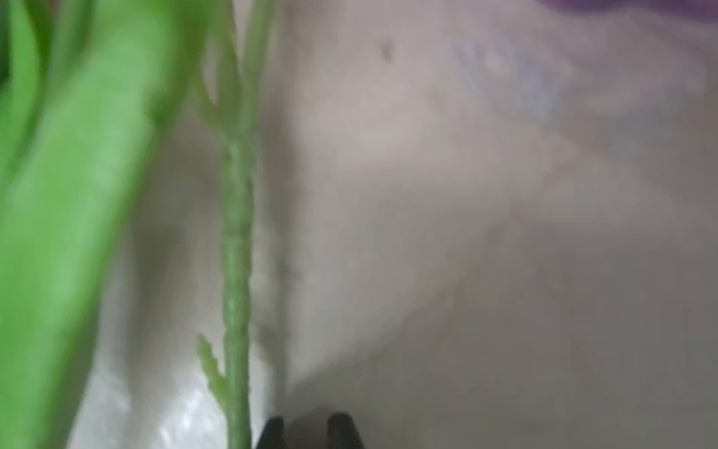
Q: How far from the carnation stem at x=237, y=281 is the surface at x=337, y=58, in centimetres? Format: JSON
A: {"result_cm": 5.0}
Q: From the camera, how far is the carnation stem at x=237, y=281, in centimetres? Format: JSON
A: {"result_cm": 9.7}
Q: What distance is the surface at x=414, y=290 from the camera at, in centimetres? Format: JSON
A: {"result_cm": 10.1}
